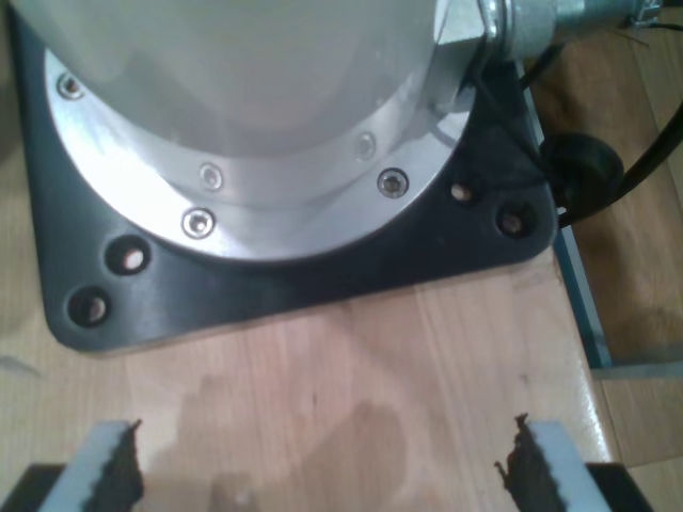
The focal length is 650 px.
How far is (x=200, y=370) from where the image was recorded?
0.182 m

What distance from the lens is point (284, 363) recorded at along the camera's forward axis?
7.19 inches

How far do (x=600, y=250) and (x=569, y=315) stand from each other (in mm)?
760

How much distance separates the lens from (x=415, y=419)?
0.180 m

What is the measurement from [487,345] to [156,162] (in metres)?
0.103

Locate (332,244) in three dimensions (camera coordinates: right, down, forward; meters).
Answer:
(-0.003, -0.004, 0.173)

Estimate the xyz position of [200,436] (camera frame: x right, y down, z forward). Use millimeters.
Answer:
(-39, 48, 179)

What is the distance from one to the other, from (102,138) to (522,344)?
12.9 cm

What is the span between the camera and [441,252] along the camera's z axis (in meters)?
0.184

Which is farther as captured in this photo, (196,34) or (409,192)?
(409,192)

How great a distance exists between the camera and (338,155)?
164 mm

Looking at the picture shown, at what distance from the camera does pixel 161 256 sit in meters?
0.182

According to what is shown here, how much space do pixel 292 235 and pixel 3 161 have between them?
0.299ft

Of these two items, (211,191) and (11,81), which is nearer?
(211,191)

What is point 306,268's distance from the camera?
7.18 inches

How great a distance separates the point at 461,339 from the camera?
0.606 ft

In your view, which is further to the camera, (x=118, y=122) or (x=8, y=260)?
(x=8, y=260)

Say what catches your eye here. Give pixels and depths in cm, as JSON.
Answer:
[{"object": "black plate", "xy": [320, 267], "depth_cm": 18.3}]
